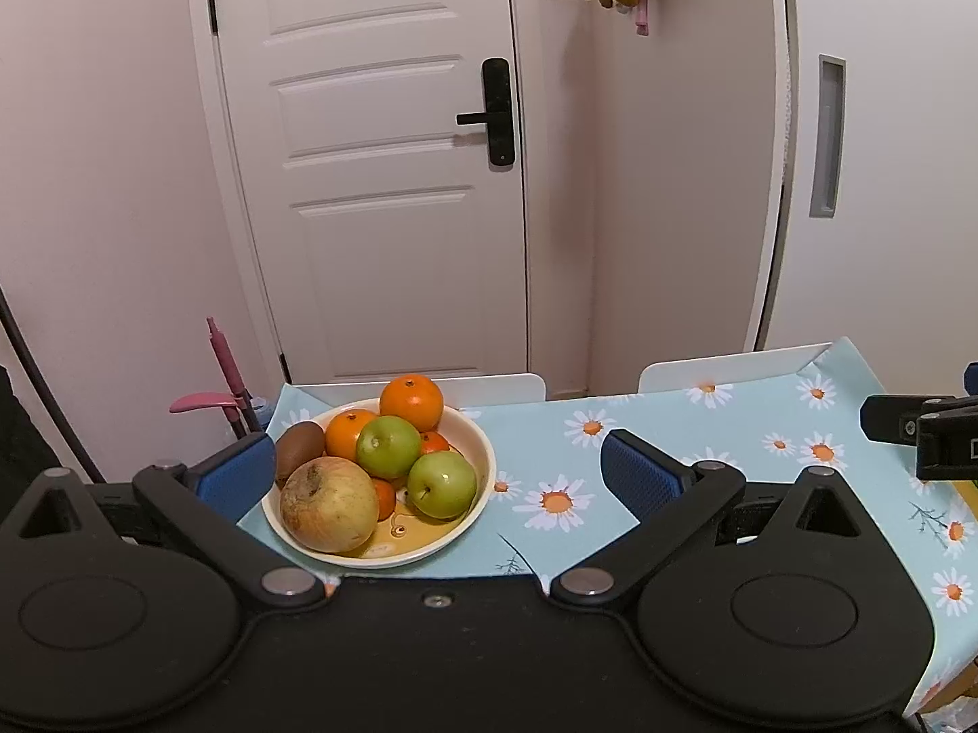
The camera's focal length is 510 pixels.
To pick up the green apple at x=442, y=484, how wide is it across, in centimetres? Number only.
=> 5.3
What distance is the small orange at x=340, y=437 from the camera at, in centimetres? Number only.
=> 43.1
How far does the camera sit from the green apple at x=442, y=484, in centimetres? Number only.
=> 37.2
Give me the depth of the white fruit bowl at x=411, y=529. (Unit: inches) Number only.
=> 15.2
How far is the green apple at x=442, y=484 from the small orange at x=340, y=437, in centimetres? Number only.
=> 10.9
